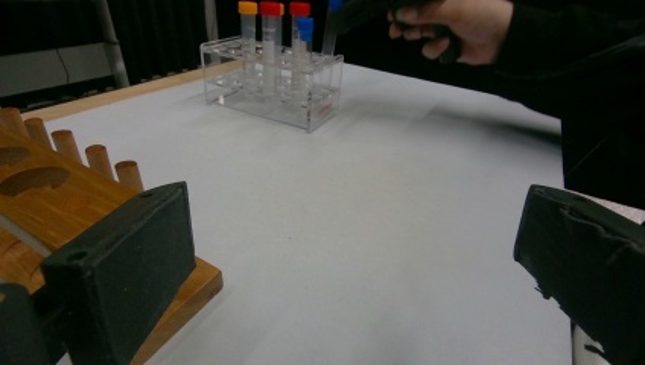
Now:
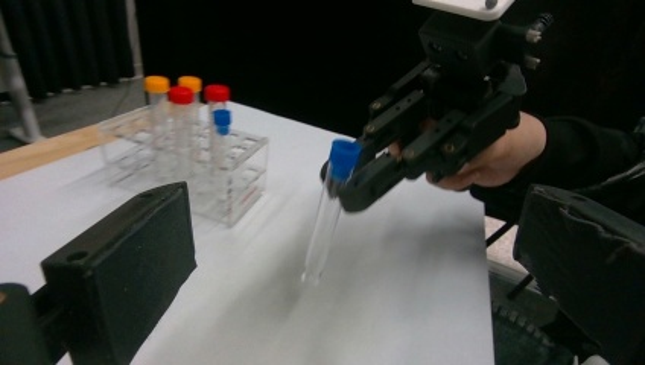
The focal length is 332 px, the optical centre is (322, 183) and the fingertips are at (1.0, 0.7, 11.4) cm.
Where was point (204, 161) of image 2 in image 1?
[288, 70]
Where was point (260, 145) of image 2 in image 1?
[336, 61]
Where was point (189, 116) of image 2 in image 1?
[276, 26]
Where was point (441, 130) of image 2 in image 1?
out of view
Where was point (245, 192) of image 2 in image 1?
[322, 104]
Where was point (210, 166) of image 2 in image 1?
[294, 72]
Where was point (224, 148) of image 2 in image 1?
[306, 53]
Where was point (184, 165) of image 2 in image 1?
[271, 75]
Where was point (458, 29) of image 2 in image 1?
out of view
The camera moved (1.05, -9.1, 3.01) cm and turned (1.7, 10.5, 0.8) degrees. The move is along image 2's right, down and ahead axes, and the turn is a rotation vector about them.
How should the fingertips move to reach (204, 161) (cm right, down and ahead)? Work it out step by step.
In image 1: (288, 70)
Lens distortion: small
Corrected for the turn = (288, 70) rotated by (-1.7, -10.5, -0.8) degrees = (224, 78)
Parallax in y = 78 - 161 = -83 px
Pixels from centre = 78 - 183 = -105 px
Depth = (focal length * move down - pixels from centre * move ahead) / parallax = (332 * (-9.1) - (-105) * 3.01) / (-83) = (-3021.2 - (-316.05)) / (-83) = -2705.15 / (-83) = 32.6 cm
Right of the camera = (x - centre x) * depth / focal length = (204 - 322) * 32.6 / 332 = -11.6 cm
Down from the camera = (y - centre y) * depth / focal length = (161 - 183) * 32.6 / 332 = -2.2 cm
Offset = (right, down, depth) - fingertips = (-11.6, -2.2, 32.6) - (1.0, 0.7, 11.4) = (-12.6, -2.9, 21.2) cm
Between the fingers? no
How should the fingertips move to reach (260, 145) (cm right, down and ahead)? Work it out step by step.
In image 1: (336, 61)
Lens distortion: small
Corrected for the turn = (336, 61) rotated by (-1.7, -10.5, -0.8) degrees = (273, 71)
Parallax in y = 71 - 145 = -74 px
Pixels from centre = 71 - 183 = -112 px
Depth = (focal length * move down - pixels from centre * move ahead) / parallax = (332 * (-9.1) - (-112) * 3.01) / (-74) = (-3021.2 - (-337.12)) / (-74) = -2684.08 / (-74) = 36.3 cm
Right of the camera = (x - centre x) * depth / focal length = (260 - 322) * 36.3 / 332 = -6.8 cm
Down from the camera = (y - centre y) * depth / focal length = (145 - 183) * 36.3 / 332 = -4.2 cm
Offset = (right, down, depth) - fingertips = (-6.8, -4.2, 36.3) - (1.0, 0.7, 11.4) = (-7.8, -4.9, 24.9) cm
Between the fingers? no
